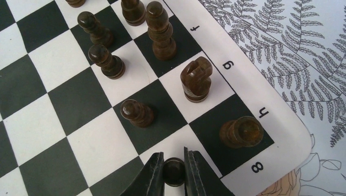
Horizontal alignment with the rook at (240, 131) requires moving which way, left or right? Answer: Right
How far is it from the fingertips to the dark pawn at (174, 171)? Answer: 6 millimetres
